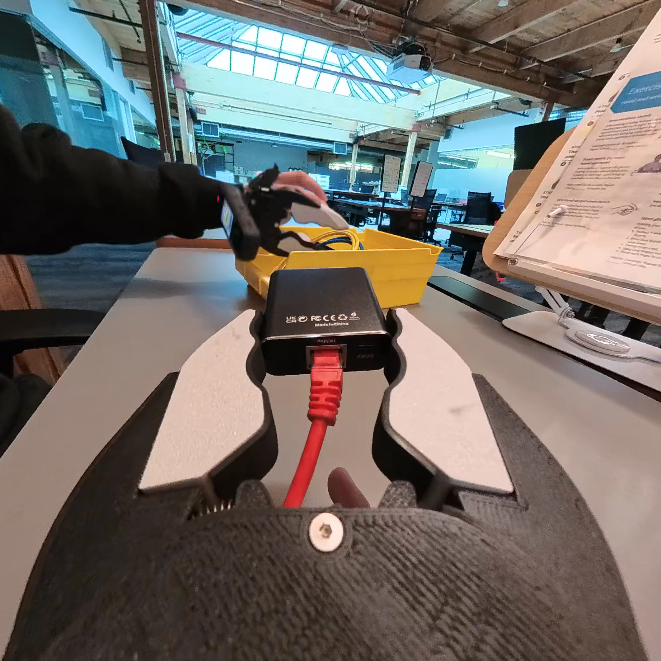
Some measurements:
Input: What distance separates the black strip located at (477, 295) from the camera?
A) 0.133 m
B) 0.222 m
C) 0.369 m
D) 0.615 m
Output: D)
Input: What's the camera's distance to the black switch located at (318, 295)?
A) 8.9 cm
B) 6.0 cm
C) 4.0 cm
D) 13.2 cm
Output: D)
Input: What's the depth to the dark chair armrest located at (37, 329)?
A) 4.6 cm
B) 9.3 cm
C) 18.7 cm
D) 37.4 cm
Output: D)
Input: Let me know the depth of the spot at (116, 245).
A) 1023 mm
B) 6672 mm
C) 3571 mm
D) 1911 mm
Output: C)
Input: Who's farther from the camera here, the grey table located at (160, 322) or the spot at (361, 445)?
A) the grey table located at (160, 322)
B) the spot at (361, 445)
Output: A)
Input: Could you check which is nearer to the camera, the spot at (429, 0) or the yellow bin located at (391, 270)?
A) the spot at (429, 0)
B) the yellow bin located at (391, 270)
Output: B)
